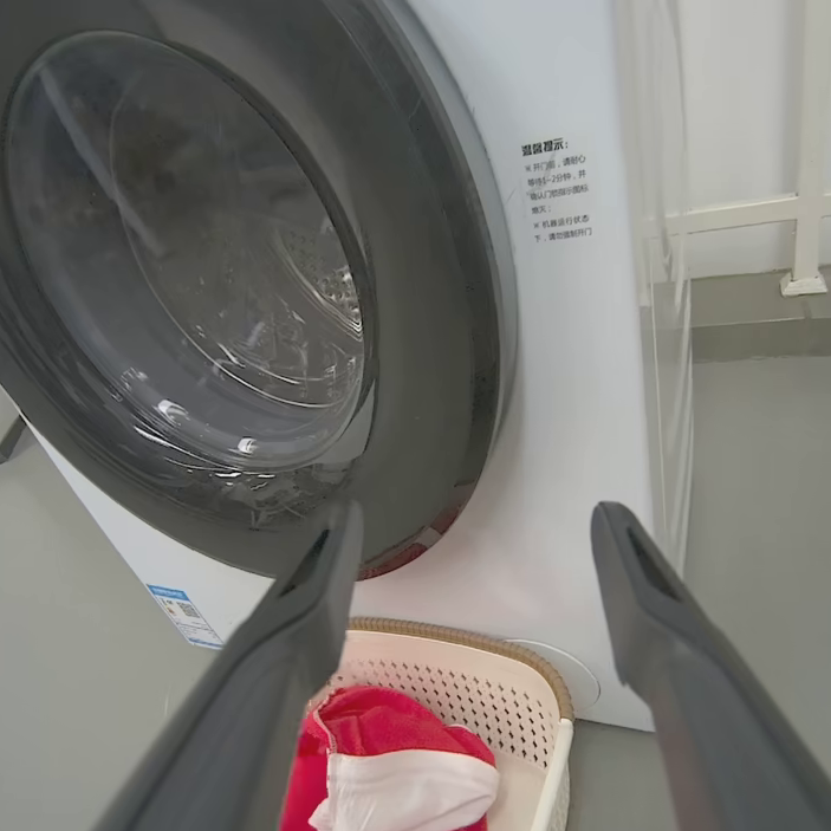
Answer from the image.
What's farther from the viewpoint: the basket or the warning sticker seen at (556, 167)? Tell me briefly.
The basket, I'd say.
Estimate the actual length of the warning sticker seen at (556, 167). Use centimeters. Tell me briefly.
Roughly 4.8 cm at its longest.
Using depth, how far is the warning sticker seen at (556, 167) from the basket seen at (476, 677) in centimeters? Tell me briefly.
Estimated: 40.7 cm.
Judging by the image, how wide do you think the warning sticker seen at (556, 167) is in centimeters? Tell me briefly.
About 3.1 cm.
